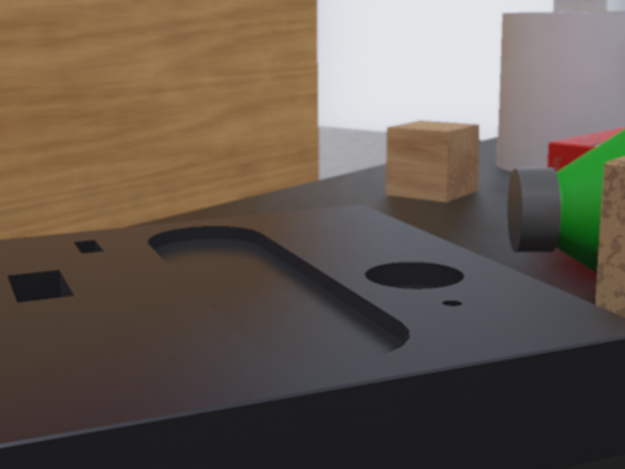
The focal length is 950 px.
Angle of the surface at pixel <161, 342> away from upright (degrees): 90
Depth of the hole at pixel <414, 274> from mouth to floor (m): 0.007
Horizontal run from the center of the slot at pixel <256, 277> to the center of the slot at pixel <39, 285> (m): 0.059
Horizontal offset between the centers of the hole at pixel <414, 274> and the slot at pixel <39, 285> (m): 0.102
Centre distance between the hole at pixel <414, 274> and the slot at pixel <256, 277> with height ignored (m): 0.043
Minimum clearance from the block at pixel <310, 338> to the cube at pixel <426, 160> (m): 0.151
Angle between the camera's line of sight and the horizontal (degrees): 14
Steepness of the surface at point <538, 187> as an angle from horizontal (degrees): 46
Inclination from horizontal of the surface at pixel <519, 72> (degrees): 90
